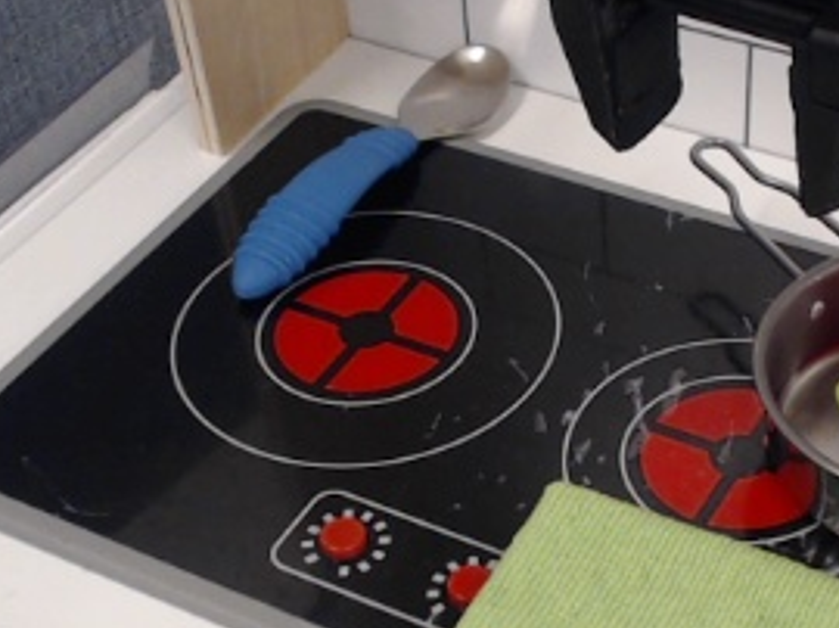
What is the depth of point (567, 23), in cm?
42.3
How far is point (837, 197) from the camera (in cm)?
41.2
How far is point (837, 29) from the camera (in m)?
0.381
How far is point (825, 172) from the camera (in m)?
0.407
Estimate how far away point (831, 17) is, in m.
0.383
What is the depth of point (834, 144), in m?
0.399
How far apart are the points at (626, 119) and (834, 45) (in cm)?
7.5
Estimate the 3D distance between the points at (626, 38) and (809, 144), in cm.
5.5
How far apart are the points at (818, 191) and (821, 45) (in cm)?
4.0
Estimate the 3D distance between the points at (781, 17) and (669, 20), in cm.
5.2
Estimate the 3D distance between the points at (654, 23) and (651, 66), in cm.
1.1
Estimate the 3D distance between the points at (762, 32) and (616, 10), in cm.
3.8
